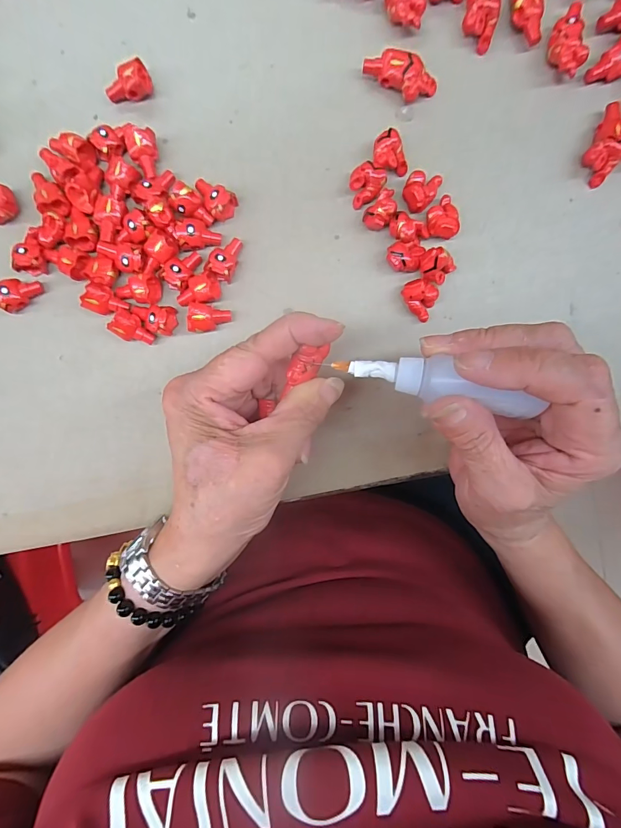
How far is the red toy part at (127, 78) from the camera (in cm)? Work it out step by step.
Edge pixels: (106, 88), (153, 88)
Physical size ≈ 2.8 cm
Apparent size = 153 − 106 = 47 px
Focal length ≈ 390 px
Distance = focal length × physical size ÷ apparent size = 390 × 2.8 ÷ 47 = 23.2 cm
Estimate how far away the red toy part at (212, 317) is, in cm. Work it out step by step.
Edge pixels: (186, 317), (232, 320)
Physical size ≈ 2.7 cm
Apparent size = √((232 − 186)² + (320 − 317)²) = 46 px
Distance = focal length × physical size ÷ apparent size = 390 × 2.7 ÷ 46 = 22.9 cm
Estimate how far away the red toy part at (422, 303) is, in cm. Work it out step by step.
Edge pixels: (427, 280), (411, 314)
Physical size ≈ 2.2 cm
Apparent size = √((427 − 411)² + (314 − 280)²) = 38 px
Distance = focal length × physical size ÷ apparent size = 390 × 2.2 ÷ 38 = 22.6 cm
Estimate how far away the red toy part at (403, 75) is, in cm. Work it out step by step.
Edge pixels: (370, 57), (430, 97)
Physical size ≈ 4.1 cm
Apparent size = √((430 − 370)² + (97 − 57)²) = 72 px
Distance = focal length × physical size ÷ apparent size = 390 × 4.1 ÷ 72 = 22.2 cm
